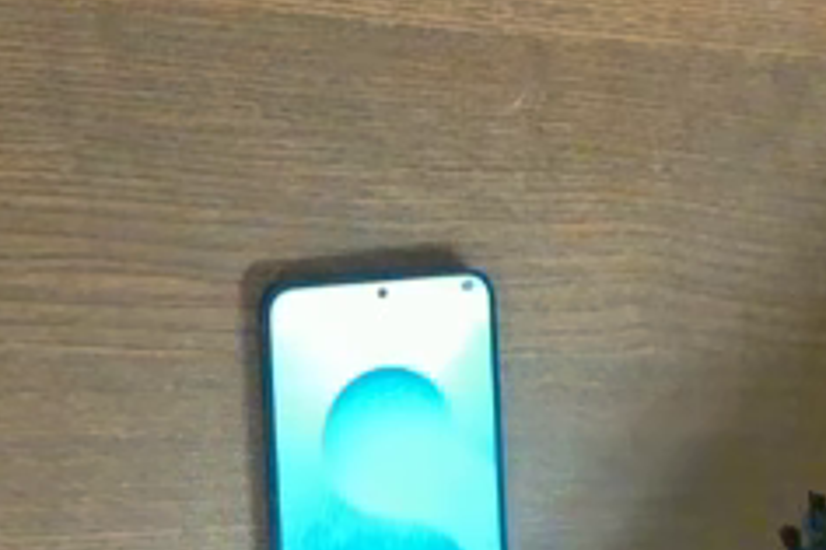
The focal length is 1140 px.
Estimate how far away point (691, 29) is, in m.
0.400
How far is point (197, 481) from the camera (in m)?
0.341
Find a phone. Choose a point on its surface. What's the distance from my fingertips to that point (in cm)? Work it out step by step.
Where the fingertips would meet: pixel (281, 545), depth ≈ 9.5 cm
Phone: pixel (379, 338), depth ≈ 34.9 cm
Ahead = object depth - fingertip depth = 34.9 - 9.5 = 25.4 cm
Right of the fingertips ≈ 2.8 cm
Down from the fingertips ≈ 2.6 cm
Straight-line distance = √(ahead² + right² + down²) = √(25.4² + 2.8² + 2.6²) = 25.7 cm
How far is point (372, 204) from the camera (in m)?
0.362
